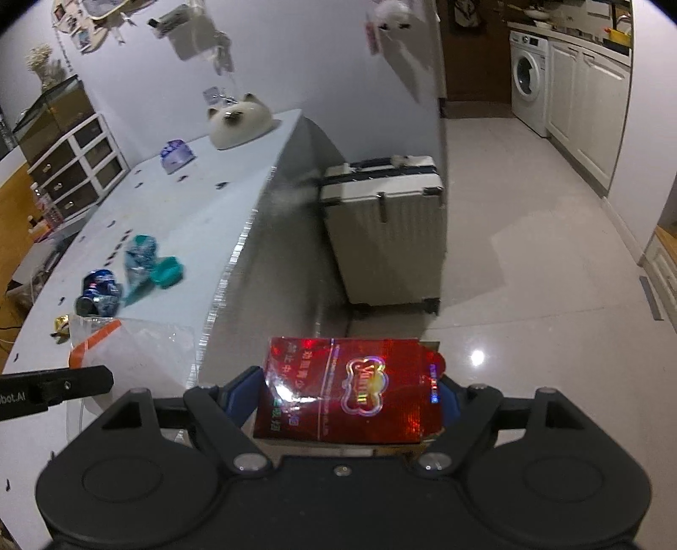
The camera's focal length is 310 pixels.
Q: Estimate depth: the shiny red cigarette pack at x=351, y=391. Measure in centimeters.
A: 11.3 centimeters
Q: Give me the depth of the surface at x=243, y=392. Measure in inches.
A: 4.2 inches
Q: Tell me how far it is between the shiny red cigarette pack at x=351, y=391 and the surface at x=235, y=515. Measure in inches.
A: 3.0 inches
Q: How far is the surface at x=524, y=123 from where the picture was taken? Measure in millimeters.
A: 2084 millimeters
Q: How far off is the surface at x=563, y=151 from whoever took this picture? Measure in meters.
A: 1.662 meters
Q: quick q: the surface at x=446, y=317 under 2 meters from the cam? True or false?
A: True
